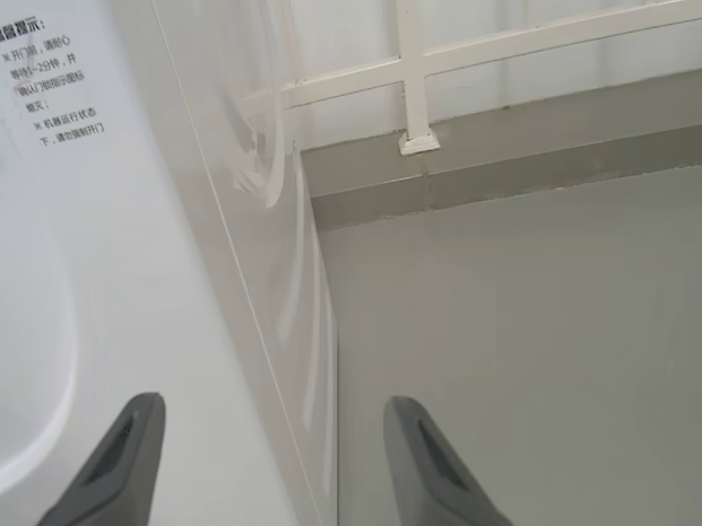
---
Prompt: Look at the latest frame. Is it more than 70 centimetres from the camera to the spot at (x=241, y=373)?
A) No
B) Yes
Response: A

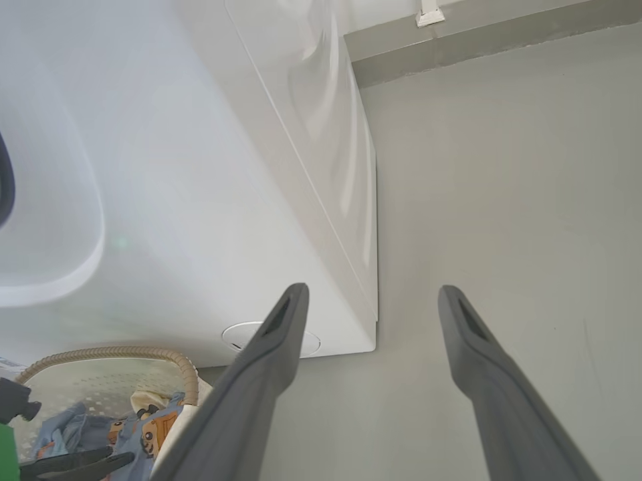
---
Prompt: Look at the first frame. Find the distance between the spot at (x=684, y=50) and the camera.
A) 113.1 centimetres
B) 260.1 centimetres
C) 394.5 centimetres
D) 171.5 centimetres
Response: A

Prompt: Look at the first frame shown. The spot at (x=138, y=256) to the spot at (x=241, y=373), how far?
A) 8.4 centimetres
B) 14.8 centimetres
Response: A

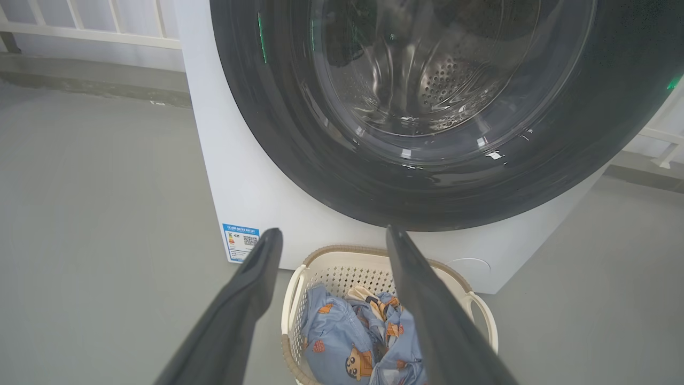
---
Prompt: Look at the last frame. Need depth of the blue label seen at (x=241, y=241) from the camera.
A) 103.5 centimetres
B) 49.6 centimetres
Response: B

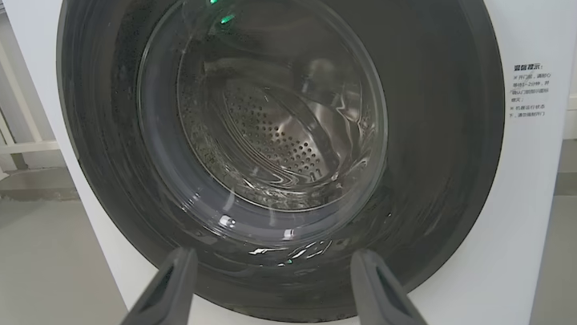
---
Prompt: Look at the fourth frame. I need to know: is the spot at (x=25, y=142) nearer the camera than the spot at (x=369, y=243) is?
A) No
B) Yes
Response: A

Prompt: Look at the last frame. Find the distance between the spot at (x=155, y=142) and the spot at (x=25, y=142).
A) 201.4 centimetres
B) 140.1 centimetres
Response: B

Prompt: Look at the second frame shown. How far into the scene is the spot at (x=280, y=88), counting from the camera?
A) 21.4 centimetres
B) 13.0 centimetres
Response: A

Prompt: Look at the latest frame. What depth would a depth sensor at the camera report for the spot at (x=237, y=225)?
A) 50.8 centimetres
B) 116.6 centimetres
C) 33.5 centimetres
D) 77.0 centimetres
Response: A

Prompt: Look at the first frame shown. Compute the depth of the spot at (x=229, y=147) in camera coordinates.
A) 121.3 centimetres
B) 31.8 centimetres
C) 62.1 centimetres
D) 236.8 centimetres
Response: B

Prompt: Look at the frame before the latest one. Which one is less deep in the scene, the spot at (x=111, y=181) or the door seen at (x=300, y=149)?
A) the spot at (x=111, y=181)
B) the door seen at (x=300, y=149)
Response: B

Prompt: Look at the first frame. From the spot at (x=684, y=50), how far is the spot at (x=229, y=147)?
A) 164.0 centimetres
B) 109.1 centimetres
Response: B

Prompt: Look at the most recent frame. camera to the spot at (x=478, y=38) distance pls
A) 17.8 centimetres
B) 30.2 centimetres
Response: B

